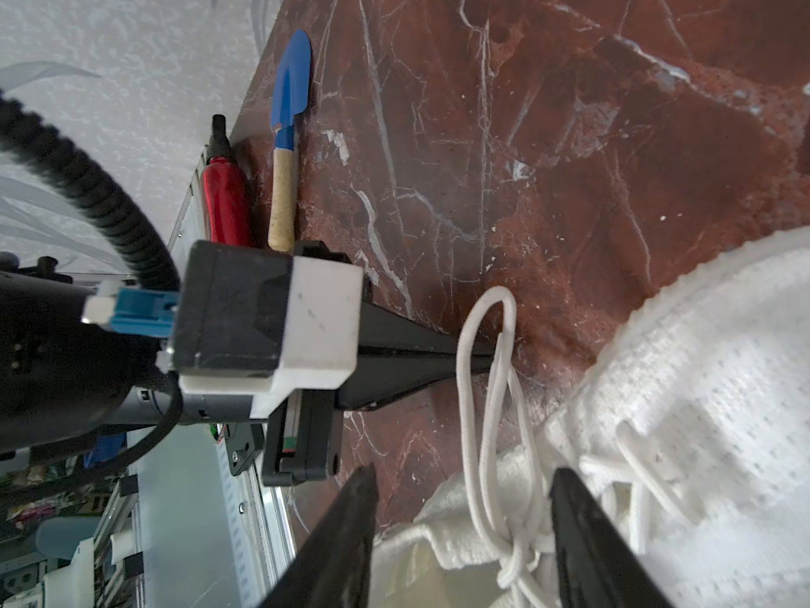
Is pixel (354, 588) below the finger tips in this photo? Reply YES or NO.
YES

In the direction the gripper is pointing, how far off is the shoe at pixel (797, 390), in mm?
24 millimeters

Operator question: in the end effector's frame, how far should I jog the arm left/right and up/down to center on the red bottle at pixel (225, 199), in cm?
Left 24.3 centimeters, down 5.3 centimeters

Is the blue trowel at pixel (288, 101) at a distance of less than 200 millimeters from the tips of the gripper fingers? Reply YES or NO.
NO

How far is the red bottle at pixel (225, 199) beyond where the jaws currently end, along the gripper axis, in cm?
34.5 centimeters

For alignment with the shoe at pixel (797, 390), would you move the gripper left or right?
Right

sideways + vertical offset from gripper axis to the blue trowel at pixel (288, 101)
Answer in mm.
Left 165 millimeters, up 37 millimeters

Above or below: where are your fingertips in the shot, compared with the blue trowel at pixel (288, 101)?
Below

